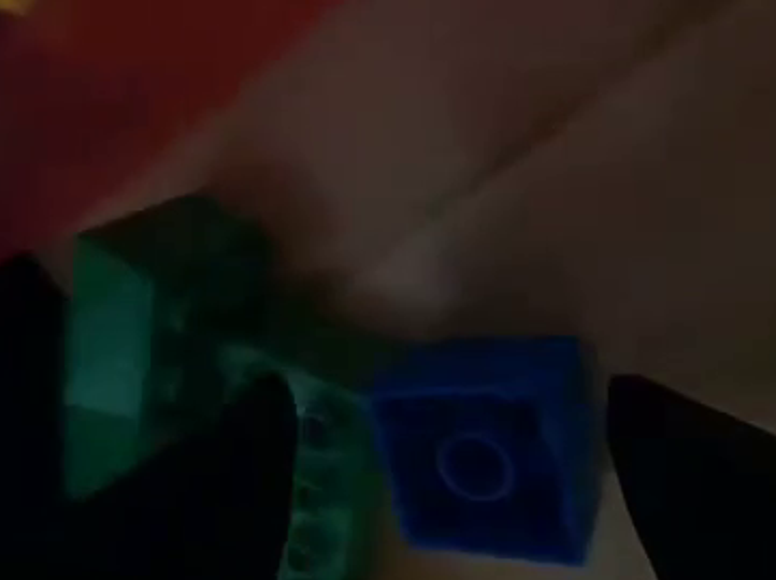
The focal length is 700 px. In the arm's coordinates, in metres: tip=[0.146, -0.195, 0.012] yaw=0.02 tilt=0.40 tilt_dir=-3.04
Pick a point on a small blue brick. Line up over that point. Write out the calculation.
Small blue brick: pixel (482, 469)
Spot straight below the gripper: (473, 380)
Offset right in the image ≈ 0.003 m
Offset up in the image ≈ -0.016 m
Image right, in the arm's axes = (cos(yaw), sin(yaw)) = (cos(0.02), sin(0.02)) = (1.000, 0.020)
Image up, in the arm's axes = (-sin(yaw), cos(yaw)) = (-0.020, 1.000)
Move = offset right · image right + offset up · image up = 0.003 · (1.000, 0.020) + (-0.016) · (-0.020, 1.000) = (0.003, -0.016) m
Goal = tip + move = (0.146, -0.195) + (0.003, -0.016) = (0.149, -0.211) m
Distance to move = √(0.003² + (-0.016)²) = 0.016 m
Lined up already (within 0.02 m)? 0.016 < 0.02, so yes
